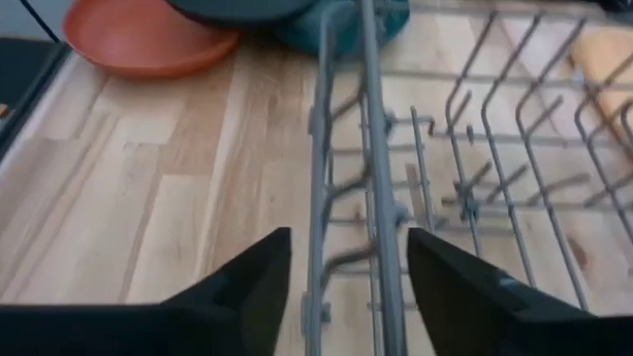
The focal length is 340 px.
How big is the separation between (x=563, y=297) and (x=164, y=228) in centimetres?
31.5

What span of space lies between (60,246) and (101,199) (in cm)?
4.5

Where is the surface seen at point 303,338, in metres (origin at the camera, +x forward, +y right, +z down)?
(0.228, -0.009, 0.111)

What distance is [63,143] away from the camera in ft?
1.01

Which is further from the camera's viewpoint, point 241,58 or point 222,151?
point 241,58

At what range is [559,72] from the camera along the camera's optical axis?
40.8 centimetres

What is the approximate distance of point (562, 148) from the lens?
0.34 m

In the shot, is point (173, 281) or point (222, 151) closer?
point (173, 281)

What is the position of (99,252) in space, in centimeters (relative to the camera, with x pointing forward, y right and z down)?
(25.4, -16.6, 5.7)

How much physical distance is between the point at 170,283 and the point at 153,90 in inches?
8.32

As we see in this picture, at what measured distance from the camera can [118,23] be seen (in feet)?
1.29

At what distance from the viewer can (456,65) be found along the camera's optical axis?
1.330ft

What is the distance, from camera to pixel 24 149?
302 millimetres

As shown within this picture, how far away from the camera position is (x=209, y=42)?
381 millimetres

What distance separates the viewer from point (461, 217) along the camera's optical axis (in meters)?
0.29

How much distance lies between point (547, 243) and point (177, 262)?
0.30m

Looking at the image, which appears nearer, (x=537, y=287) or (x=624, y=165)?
(x=537, y=287)
